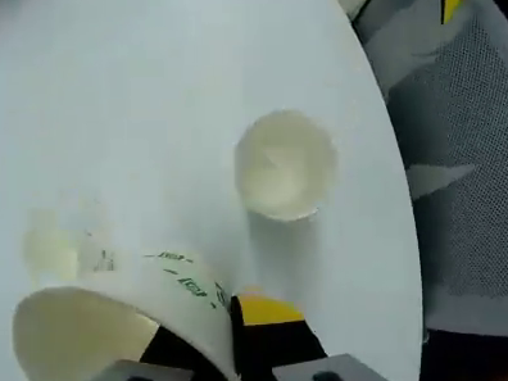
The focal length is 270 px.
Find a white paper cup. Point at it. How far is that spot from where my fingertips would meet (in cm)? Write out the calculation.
Where the fingertips would meet: at (223, 271), depth ~ 12.4 cm
White paper cup: at (286, 154), depth ~ 18.4 cm
Forward = object depth - fingertip depth = 18.4 - 12.4 = 6.0 cm
Right of the fingertips ~ 4.2 cm
Down from the fingertips ~ -5.9 cm
Straight-line distance = sqrt(forward**2 + right**2 + down**2) = sqrt(6.0**2 + 4.2**2 + (-5.9)**2) = 9.4 cm
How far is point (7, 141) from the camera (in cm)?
30.5
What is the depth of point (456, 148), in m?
0.220
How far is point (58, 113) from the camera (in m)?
0.306
